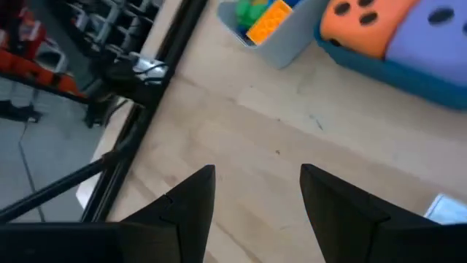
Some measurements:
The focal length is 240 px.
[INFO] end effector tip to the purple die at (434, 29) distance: 21.7 centimeters
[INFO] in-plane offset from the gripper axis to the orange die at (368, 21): 12.5 centimeters right / 7.9 centimeters up
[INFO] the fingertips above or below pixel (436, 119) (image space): below
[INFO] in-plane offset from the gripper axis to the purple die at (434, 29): 16.3 centimeters right / 6.9 centimeters up
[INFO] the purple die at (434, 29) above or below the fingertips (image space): above
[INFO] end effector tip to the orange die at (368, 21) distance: 22.2 centimeters
